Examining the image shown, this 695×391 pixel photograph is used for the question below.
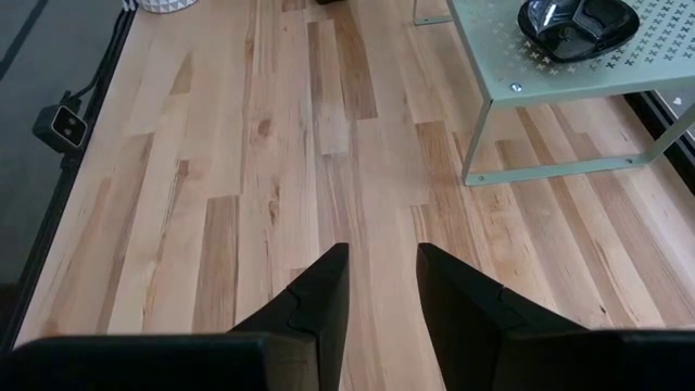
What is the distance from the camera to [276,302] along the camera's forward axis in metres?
0.068

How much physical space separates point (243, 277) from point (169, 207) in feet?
0.441

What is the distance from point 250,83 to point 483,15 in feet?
1.073

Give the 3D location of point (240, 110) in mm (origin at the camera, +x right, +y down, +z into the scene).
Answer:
(-158, -118, 488)

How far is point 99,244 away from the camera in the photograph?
0.396m

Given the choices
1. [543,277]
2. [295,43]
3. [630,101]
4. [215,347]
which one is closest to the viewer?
[215,347]

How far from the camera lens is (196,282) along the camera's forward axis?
0.366m

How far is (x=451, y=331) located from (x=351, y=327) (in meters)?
0.274

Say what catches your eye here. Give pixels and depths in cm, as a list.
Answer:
- round plate [578,25]: 28.9 cm

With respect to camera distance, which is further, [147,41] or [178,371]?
[147,41]

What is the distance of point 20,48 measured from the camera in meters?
0.460

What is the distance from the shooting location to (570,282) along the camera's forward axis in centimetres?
34.0

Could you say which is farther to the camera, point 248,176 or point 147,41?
point 147,41

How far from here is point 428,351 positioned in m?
0.318

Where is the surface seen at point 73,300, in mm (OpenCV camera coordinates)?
(-294, 109, 365)

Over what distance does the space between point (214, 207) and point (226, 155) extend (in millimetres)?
75

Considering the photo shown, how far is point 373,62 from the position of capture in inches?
20.38

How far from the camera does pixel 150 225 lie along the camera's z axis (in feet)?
1.328
